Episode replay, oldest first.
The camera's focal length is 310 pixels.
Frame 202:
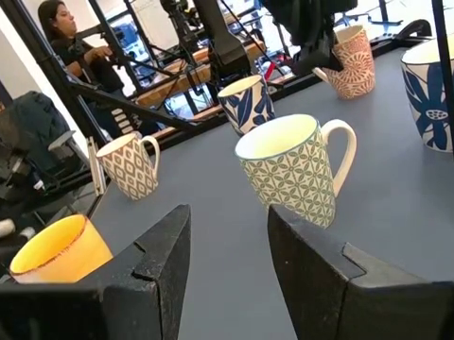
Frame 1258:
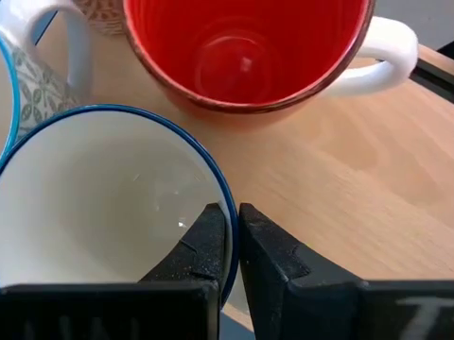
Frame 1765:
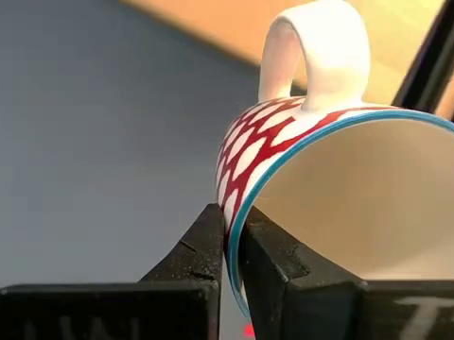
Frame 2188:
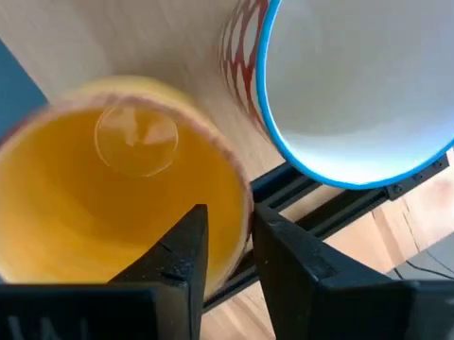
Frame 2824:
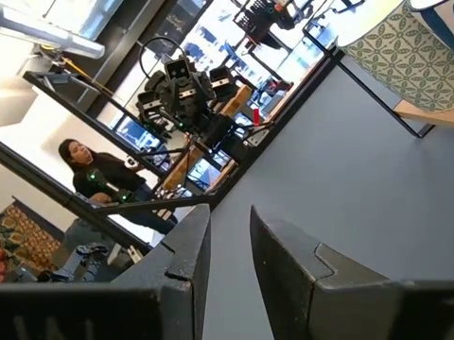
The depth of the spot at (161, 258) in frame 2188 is 66 millimetres.
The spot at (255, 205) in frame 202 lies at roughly 401 millimetres from the camera.
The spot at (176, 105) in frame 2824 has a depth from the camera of 588 millimetres.
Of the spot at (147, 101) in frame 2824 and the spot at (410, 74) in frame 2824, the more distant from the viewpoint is the spot at (147, 101) in frame 2824.
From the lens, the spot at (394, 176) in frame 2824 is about 348 millimetres away.
